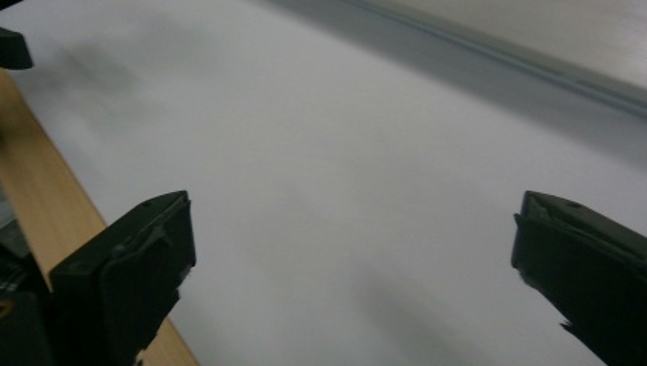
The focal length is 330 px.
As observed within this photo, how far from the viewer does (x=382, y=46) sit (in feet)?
0.853

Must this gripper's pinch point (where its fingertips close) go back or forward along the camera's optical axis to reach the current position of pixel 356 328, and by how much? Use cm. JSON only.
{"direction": "forward", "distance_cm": 3.8}

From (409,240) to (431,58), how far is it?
14.7 cm

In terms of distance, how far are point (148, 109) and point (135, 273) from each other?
8.81 inches

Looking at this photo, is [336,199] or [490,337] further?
[336,199]

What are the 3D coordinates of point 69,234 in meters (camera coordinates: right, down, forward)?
(-0.164, 0.033, 0.214)

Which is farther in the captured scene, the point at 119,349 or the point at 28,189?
the point at 28,189

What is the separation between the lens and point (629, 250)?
6.3cm

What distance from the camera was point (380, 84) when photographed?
23.7cm

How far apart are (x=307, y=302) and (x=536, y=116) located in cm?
17.6

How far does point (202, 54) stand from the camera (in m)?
0.284

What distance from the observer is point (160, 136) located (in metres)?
0.233

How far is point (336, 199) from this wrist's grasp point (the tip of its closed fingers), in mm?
76

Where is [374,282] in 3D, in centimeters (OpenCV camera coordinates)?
(2.5, 4.9, 16.0)

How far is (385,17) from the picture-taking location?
0.280 m

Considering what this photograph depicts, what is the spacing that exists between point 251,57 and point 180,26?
97mm

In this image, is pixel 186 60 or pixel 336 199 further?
pixel 186 60

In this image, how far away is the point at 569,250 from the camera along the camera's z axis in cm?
7.2

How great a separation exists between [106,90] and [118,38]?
0.077 meters

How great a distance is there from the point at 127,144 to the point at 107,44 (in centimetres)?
14.3

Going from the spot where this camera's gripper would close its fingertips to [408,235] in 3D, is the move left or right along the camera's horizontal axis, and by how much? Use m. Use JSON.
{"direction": "right", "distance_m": 0.035}

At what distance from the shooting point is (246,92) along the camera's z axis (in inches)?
9.79

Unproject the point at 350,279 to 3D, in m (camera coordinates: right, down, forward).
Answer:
(0.013, 0.048, 0.163)

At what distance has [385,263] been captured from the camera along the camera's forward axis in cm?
16.5

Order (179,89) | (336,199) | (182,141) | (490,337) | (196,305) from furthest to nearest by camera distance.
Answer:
(179,89), (182,141), (336,199), (196,305), (490,337)

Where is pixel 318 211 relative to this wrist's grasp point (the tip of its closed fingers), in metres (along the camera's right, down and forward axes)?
(-0.011, 0.009, 0.073)

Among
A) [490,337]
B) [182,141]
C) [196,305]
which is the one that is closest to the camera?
[490,337]
